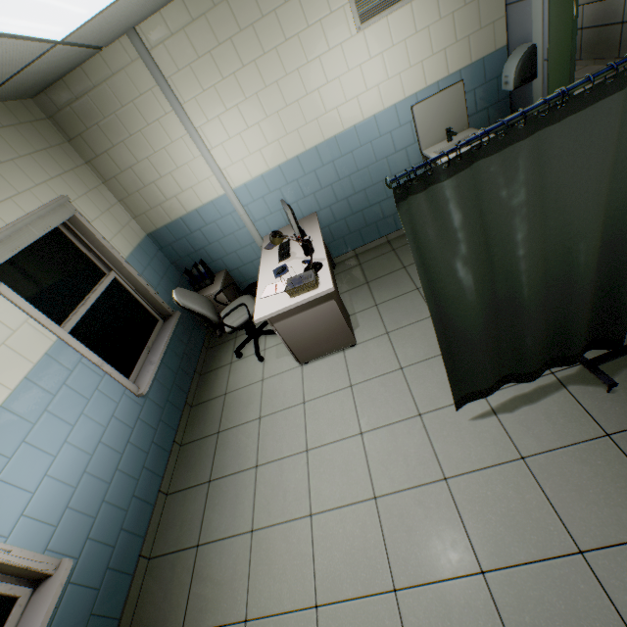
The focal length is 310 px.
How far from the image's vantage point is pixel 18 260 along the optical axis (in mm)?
2738

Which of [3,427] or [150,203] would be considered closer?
[3,427]

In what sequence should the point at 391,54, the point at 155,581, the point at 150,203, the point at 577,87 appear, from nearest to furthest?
the point at 577,87, the point at 155,581, the point at 391,54, the point at 150,203

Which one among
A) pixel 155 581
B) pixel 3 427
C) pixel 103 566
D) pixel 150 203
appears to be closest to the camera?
pixel 3 427

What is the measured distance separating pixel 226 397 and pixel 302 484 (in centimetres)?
152

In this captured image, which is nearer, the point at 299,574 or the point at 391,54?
the point at 299,574

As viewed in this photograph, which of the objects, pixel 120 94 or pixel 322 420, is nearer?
pixel 322 420

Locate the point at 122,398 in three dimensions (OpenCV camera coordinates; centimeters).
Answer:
(-181, 81, 298)

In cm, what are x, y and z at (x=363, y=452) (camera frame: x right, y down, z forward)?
(40, 110, 248)

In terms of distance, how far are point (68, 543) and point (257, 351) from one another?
2.23m

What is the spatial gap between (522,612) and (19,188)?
15.3ft

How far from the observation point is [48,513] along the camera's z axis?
2.11m

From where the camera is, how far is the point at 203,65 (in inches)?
128

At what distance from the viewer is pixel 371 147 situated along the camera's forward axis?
3854mm

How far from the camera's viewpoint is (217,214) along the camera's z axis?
4.21 m

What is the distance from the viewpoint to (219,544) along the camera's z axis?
245cm

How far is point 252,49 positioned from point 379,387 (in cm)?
362

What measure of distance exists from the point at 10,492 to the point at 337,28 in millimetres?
4696

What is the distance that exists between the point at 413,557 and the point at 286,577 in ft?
2.83

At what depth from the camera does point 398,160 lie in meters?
3.96

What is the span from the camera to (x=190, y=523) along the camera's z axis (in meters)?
2.68

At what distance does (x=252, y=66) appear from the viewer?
10.8ft

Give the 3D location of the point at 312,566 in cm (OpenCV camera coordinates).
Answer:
(-1, 168, 208)
